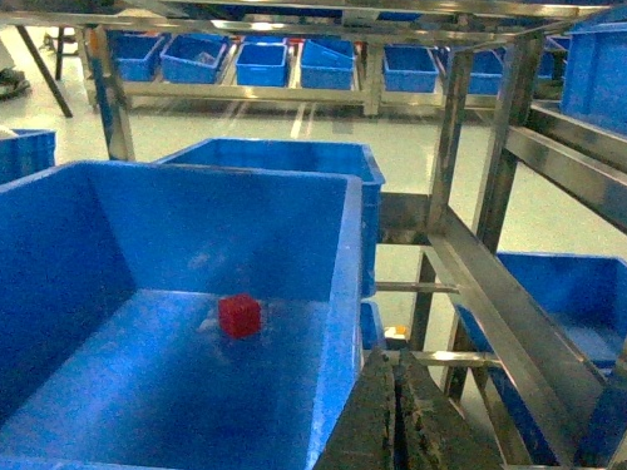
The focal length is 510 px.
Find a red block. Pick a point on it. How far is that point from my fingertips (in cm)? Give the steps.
Where the fingertips would meet: at (391, 366), depth ≈ 10.1 cm
Red block: at (240, 311), depth ≈ 56.6 cm
Ahead = object depth − fingertip depth = 56.6 − 10.1 = 46.5 cm
Right of the fingertips ≈ -12.8 cm
Down from the fingertips ≈ 4.4 cm
Distance = √(ahead² + right² + down²) = √(46.5² + (-12.8)² + 4.4²) = 48.4 cm
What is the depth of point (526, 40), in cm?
85.9
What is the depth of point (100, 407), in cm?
45.9
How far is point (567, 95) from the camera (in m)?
1.009
